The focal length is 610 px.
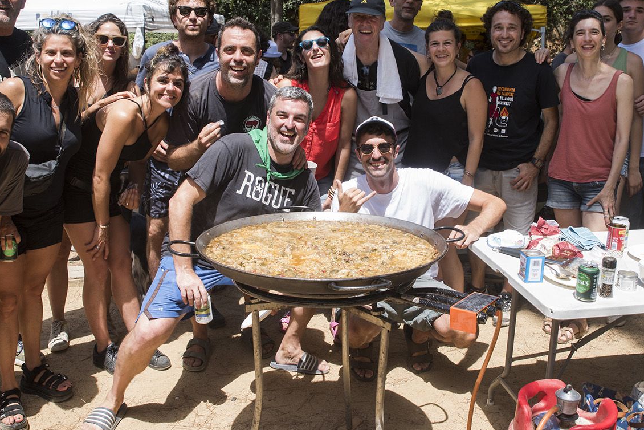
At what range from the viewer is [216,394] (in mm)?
3458

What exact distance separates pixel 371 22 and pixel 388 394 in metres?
2.27

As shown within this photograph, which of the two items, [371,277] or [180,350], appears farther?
[180,350]

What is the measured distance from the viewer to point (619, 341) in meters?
4.18

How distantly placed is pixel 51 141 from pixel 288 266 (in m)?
1.42

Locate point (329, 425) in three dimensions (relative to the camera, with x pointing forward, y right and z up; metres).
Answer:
(3.20, 0.04, -1.08)

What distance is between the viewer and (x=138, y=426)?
10.2ft

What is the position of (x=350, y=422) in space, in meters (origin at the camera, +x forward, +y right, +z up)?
(3.14, 0.14, -1.04)

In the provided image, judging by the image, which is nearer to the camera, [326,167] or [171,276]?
[171,276]

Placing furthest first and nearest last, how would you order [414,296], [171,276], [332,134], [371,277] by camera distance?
[332,134]
[171,276]
[414,296]
[371,277]

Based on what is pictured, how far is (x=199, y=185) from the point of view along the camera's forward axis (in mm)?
2989

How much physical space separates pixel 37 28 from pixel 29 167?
72cm

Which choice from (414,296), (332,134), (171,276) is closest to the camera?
(414,296)

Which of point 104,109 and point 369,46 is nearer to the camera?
point 104,109

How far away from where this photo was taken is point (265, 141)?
3134 mm

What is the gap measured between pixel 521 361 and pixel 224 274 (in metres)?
2.37

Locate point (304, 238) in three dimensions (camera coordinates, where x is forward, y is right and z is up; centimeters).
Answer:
(280, -8, -10)

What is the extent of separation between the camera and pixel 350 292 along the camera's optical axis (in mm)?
2148

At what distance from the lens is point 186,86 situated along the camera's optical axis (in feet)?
11.7

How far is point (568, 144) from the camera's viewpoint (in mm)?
3871

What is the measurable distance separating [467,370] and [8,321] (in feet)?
8.46

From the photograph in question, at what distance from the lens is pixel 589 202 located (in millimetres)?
3825

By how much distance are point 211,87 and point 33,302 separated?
153 cm
